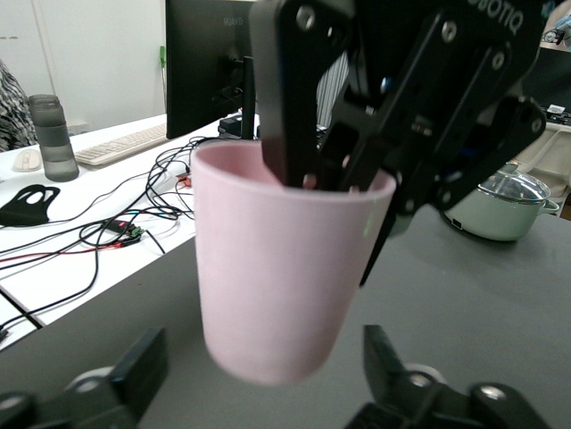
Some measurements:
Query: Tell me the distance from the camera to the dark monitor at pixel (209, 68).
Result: 91.1 cm
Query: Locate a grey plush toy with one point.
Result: Grey plush toy not visible
